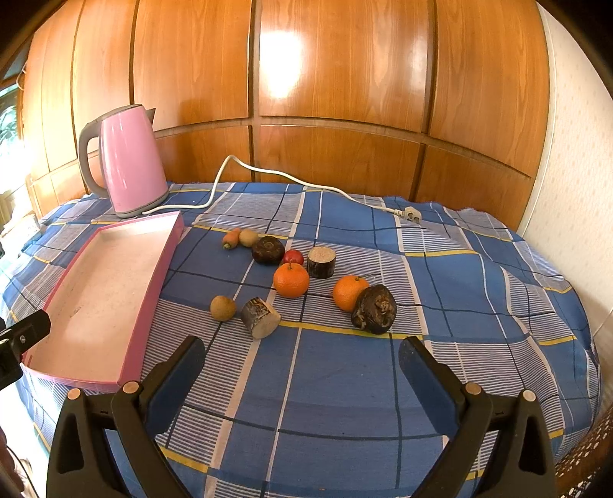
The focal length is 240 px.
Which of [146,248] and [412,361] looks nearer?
[412,361]

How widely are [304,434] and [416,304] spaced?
0.19m

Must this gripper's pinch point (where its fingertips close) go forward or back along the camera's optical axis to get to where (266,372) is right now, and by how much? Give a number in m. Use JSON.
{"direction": "forward", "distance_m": 0.051}

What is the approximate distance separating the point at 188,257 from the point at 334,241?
21.0cm

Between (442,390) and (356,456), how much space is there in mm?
108

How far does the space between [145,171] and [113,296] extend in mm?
288

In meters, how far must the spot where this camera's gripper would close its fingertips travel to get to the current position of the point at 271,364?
0.08

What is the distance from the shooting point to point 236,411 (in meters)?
0.15

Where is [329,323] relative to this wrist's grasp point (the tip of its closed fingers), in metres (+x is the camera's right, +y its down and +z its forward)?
(0.027, 0.019, 0.098)

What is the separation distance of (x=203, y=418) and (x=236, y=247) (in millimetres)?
231

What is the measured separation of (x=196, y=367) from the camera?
0.301ft

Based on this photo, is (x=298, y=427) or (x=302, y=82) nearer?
(x=298, y=427)

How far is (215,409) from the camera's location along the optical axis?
5.78 inches

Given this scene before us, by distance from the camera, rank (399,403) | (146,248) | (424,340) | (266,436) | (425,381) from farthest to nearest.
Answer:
1. (146,248)
2. (424,340)
3. (399,403)
4. (266,436)
5. (425,381)

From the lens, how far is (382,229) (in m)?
0.35

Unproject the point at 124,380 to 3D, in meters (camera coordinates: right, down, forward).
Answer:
(-0.136, 0.087, 0.128)

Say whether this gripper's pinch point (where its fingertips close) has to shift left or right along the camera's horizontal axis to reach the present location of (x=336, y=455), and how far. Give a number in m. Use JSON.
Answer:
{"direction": "right", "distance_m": 0.023}

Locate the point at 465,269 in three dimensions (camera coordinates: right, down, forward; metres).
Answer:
(0.240, 0.002, 0.284)

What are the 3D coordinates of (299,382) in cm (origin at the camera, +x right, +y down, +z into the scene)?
(-0.2, 9.3, 17.5)

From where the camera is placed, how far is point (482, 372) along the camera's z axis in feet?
0.56

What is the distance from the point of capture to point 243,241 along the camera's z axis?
31.4 centimetres

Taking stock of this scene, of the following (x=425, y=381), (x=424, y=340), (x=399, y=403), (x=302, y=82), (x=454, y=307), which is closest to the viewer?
(x=425, y=381)

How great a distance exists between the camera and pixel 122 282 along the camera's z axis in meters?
0.24

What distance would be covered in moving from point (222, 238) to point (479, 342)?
35.2 cm

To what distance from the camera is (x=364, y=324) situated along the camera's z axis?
206 millimetres

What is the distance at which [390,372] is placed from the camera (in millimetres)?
182

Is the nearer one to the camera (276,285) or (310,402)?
(310,402)
